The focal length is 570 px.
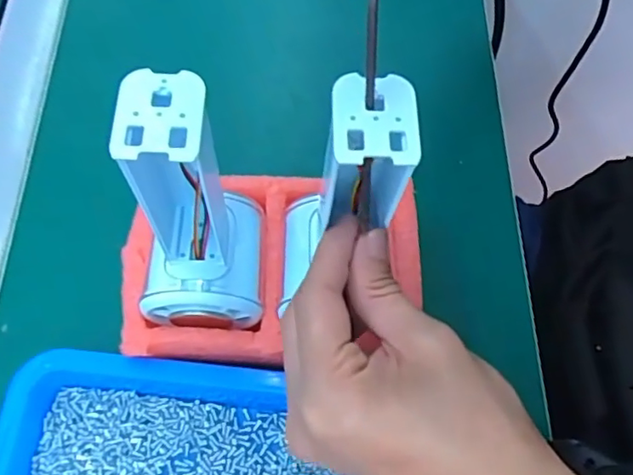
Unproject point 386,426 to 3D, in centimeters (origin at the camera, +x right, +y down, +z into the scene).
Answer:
(2.1, 5.7, 17.4)

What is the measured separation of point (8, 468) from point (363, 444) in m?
0.189

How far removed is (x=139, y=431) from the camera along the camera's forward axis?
0.282 m

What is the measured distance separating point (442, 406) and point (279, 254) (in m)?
0.128

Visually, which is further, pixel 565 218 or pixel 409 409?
pixel 565 218

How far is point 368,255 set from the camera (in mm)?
212

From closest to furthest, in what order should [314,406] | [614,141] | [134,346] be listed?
[314,406] < [134,346] < [614,141]

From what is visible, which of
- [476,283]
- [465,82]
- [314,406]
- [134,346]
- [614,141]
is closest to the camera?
[314,406]

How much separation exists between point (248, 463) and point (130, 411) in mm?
64

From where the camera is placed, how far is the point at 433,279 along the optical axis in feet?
1.084

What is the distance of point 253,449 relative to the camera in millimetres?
282

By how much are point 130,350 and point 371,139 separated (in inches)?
6.39

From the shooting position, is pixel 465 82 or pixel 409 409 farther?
pixel 465 82

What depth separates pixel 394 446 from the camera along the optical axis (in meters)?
0.174

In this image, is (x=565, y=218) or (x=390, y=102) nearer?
(x=390, y=102)

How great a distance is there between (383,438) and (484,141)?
24.1cm

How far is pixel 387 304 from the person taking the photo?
0.205m

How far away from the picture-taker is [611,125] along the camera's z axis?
555mm

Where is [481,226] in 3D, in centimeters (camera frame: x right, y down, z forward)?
(9.8, -0.6, 34.0)

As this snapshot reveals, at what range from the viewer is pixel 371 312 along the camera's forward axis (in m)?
0.205

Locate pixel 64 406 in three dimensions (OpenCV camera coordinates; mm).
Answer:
(-124, 83, 282)

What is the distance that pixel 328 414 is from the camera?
173 millimetres

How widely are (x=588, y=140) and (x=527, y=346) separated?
0.328m
